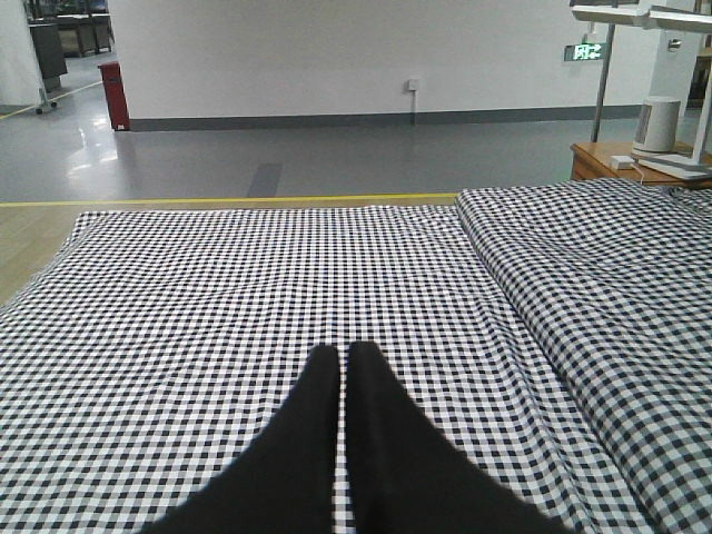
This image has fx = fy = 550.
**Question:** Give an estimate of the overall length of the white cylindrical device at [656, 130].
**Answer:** Around 17.7 cm

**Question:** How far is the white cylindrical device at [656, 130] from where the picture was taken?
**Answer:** Around 181.9 cm

